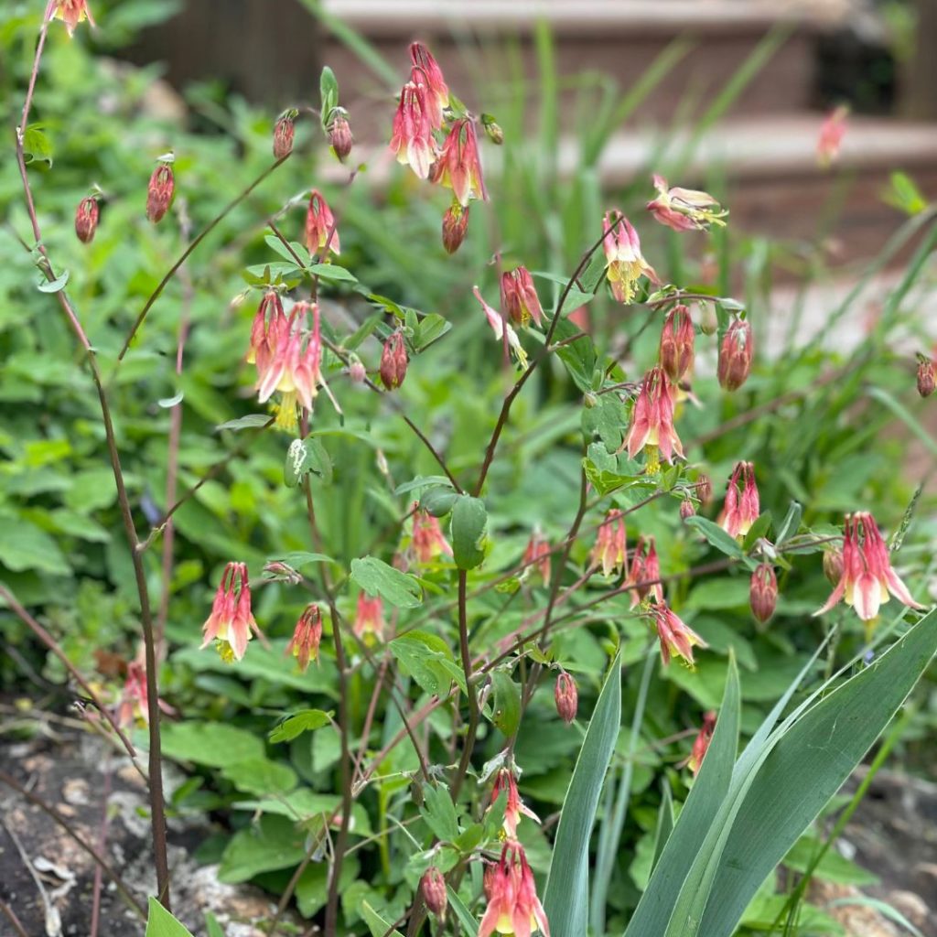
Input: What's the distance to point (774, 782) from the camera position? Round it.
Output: Approx. 0.64 m.
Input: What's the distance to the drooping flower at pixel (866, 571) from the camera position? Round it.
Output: Approx. 0.60 m.
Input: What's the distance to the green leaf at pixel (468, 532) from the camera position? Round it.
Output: Approx. 0.57 m.
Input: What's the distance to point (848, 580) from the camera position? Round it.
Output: Approx. 0.60 m.
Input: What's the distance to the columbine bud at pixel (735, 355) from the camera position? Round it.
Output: Approx. 0.60 m.
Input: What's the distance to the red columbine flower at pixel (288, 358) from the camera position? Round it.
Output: Approx. 0.55 m.
